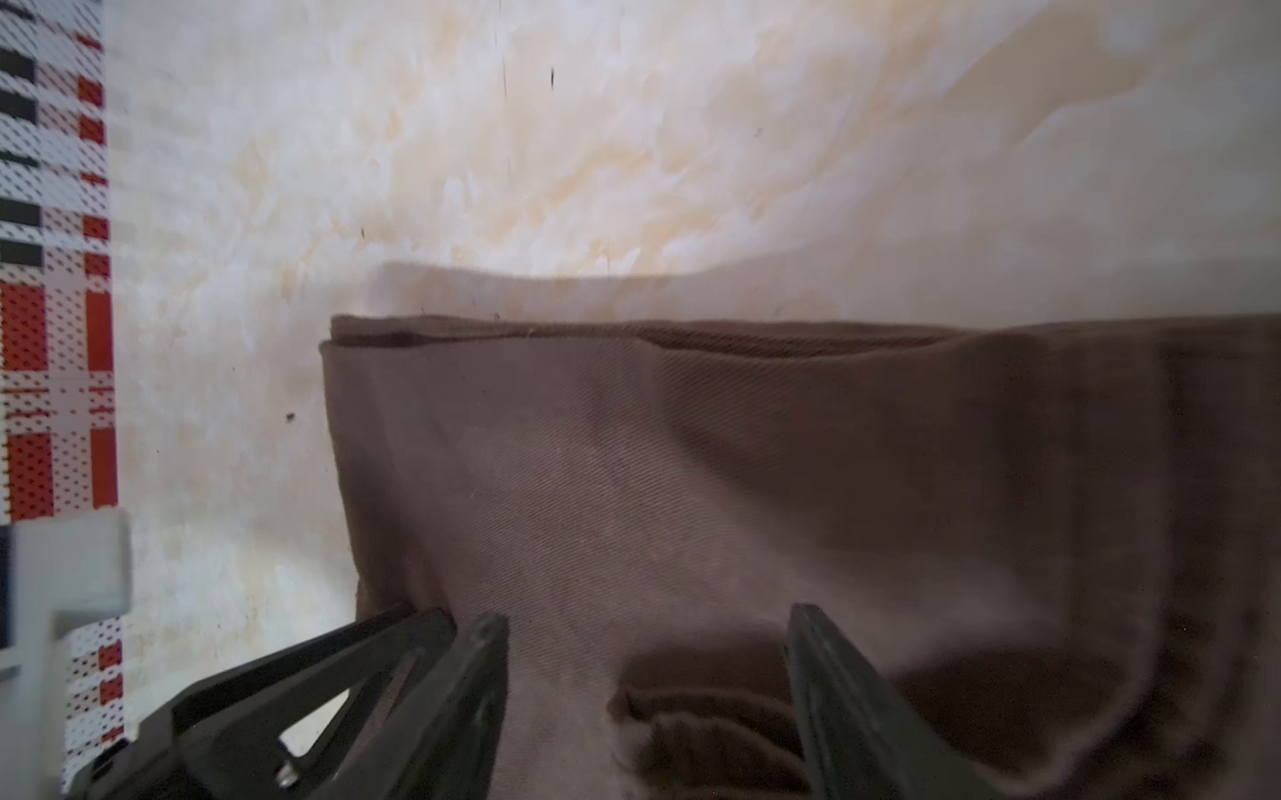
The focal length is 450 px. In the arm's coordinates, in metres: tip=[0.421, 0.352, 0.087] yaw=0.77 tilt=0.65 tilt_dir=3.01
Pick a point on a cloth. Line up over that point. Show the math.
Cloth: pixel (660, 445)
Where the gripper would land: (731, 552)
Offset right in the picture ≈ -0.018 m
Offset up in the picture ≈ 0.037 m
Picture right, in the arm's axes = (cos(yaw), sin(yaw)) = (cos(0.77), sin(0.77)) = (0.718, 0.696)
Picture up, in the arm's axes = (-sin(yaw), cos(yaw)) = (-0.696, 0.718)
Move = offset right · picture right + offset up · picture up = -0.018 · (0.718, 0.696) + 0.037 · (-0.696, 0.718) = (-0.039, 0.014) m
Goal = tip + move = (0.421, 0.352) + (-0.039, 0.014) = (0.382, 0.366) m
Length of the move = √((-0.039)² + 0.014²) = 0.041 m
Lined up to begin with (within 0.02 m)? 0.041 ≥ 0.02, so no
